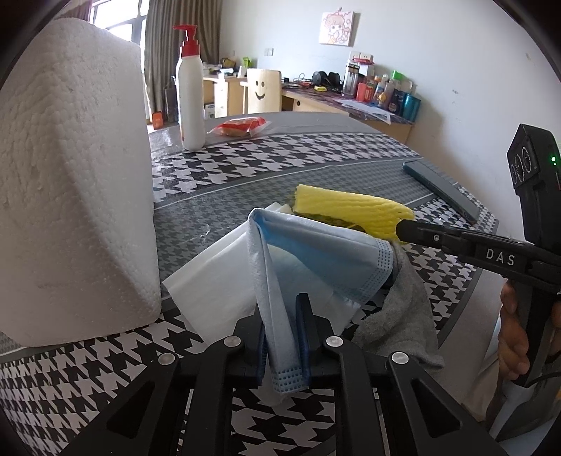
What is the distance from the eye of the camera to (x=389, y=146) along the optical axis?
1.343 ft

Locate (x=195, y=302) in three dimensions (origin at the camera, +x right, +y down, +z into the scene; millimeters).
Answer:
(-52, 35, 120)

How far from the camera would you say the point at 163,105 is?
8.013 ft

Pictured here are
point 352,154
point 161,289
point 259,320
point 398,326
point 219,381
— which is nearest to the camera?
point 219,381

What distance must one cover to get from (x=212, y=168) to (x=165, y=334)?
0.204m

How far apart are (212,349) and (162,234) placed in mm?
133

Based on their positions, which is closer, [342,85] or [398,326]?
[398,326]

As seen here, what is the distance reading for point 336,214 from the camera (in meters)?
0.174

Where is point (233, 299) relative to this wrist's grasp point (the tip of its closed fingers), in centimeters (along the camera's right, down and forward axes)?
(-2.8, -0.3, -1.0)

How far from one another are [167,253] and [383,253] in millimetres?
155

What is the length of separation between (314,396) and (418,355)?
65mm

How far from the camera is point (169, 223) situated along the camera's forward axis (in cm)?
17.7

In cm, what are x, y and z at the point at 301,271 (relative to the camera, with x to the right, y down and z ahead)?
(1.1, 1.6, 12.2)

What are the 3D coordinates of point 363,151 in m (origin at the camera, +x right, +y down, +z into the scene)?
(0.148, -0.169, 0.348)

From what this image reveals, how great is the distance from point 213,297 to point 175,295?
0.087 feet

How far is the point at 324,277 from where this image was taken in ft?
0.406

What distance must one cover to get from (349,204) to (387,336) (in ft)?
0.359

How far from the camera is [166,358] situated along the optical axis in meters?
0.063

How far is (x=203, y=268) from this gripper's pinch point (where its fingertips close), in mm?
54

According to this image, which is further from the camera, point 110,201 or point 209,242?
point 209,242

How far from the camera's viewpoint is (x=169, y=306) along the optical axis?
0.126m

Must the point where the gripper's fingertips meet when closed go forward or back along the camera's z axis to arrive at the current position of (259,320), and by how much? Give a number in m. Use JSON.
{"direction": "back", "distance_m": 0.040}

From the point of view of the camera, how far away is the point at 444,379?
101 mm

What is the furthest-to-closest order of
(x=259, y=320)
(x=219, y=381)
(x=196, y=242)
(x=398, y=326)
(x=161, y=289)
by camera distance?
(x=196, y=242) > (x=161, y=289) > (x=398, y=326) > (x=259, y=320) > (x=219, y=381)

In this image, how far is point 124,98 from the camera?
7.9 centimetres

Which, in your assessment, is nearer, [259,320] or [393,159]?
[259,320]

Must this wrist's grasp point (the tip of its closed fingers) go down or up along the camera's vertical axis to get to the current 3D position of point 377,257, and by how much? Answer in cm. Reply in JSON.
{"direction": "up", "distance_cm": 2.7}
